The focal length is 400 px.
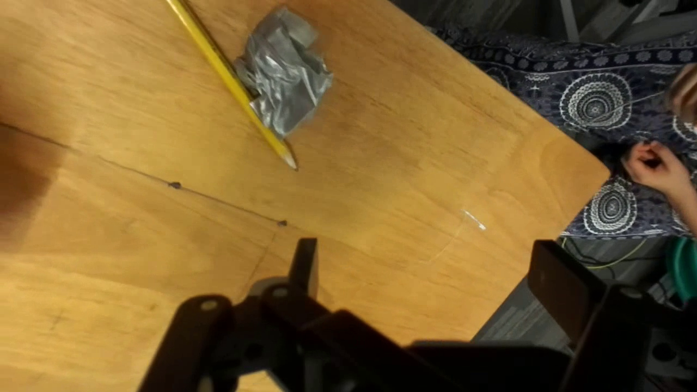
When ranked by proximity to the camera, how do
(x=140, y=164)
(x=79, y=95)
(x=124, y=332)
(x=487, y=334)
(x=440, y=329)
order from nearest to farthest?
1. (x=79, y=95)
2. (x=140, y=164)
3. (x=124, y=332)
4. (x=440, y=329)
5. (x=487, y=334)

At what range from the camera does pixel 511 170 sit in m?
0.291

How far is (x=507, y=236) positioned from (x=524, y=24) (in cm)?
116.2

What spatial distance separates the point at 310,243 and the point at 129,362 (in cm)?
21.5

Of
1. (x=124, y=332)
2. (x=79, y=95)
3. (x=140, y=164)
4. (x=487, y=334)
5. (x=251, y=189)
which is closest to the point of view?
(x=79, y=95)

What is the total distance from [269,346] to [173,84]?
148 millimetres

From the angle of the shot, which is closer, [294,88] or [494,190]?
[294,88]

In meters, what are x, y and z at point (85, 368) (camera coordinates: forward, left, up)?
(0.271, 0.179, -0.115)

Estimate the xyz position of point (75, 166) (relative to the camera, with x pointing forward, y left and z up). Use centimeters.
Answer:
(20.7, 14.2, 1.6)

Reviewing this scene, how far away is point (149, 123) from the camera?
20.6cm

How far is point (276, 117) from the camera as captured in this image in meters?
0.207

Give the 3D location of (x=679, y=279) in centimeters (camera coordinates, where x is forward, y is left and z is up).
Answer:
(161.2, -132.7, -32.5)

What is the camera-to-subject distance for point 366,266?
0.299 m

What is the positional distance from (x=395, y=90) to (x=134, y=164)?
0.151m

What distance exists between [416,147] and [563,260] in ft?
0.445

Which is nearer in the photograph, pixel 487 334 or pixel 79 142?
pixel 79 142

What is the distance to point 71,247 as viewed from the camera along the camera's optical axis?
0.745 feet

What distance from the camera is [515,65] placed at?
2.456 ft

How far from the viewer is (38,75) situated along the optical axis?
0.183m

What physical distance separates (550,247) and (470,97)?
132mm

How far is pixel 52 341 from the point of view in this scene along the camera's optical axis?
25.3 centimetres

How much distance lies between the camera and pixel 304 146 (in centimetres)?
23.7
